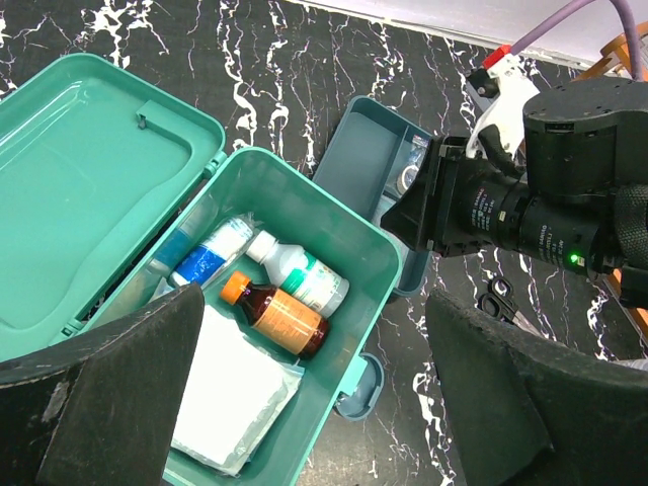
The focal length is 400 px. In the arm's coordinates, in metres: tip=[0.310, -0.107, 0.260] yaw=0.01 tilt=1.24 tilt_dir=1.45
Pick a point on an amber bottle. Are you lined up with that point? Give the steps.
Amber bottle: pixel (275, 312)
Spot straight below the gripper: (236, 343)
Error right in the picture ≈ 0.036 m
Error up in the picture ≈ 0.031 m
Picture right, in the arm's axes = (cos(yaw), sin(yaw)) = (cos(0.01), sin(0.01)) = (1.000, 0.010)
Picture up, in the arm's axes = (-sin(yaw), cos(yaw)) = (-0.010, 1.000)
Move = error right · picture right + error up · picture up = 0.036 · (1.000, 0.010) + 0.031 · (-0.010, 1.000) = (0.036, 0.031) m
New position = tip + move = (0.310, -0.107) + (0.036, 0.031) = (0.346, -0.076) m
Distance to move = √(0.036² + 0.031²) = 0.048 m
Lined up (within 0.02 m)? 0.048 ≥ 0.02, so no
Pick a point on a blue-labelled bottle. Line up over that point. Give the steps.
Blue-labelled bottle: pixel (208, 261)
Spot straight below the gripper: (236, 343)
Error right in the picture ≈ -0.024 m
Error up in the picture ≈ 0.073 m
Picture right, in the arm's axes = (cos(yaw), sin(yaw)) = (cos(0.01), sin(0.01)) = (1.000, 0.010)
Picture up, in the arm's axes = (-sin(yaw), cos(yaw)) = (-0.010, 1.000)
Move = error right · picture right + error up · picture up = -0.024 · (1.000, 0.010) + 0.073 · (-0.010, 1.000) = (-0.025, 0.073) m
New position = tip + move = (0.310, -0.107) + (-0.025, 0.073) = (0.285, -0.034) m
Distance to move = √((-0.025)² + 0.073²) = 0.077 m
Lined up before moving (within 0.02 m)? 0.077 ≥ 0.02, so no
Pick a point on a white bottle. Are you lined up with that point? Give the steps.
White bottle: pixel (301, 273)
Spot straight below the gripper: (236, 343)
Error right in the picture ≈ 0.058 m
Error up in the picture ≈ 0.067 m
Picture right, in the arm's axes = (cos(yaw), sin(yaw)) = (cos(0.01), sin(0.01)) = (1.000, 0.010)
Picture up, in the arm's axes = (-sin(yaw), cos(yaw)) = (-0.010, 1.000)
Move = error right · picture right + error up · picture up = 0.058 · (1.000, 0.010) + 0.067 · (-0.010, 1.000) = (0.057, 0.068) m
New position = tip + move = (0.310, -0.107) + (0.057, 0.068) = (0.367, -0.039) m
Distance to move = √(0.057² + 0.068²) = 0.089 m
Lined up (within 0.02 m)? 0.089 ≥ 0.02, so no
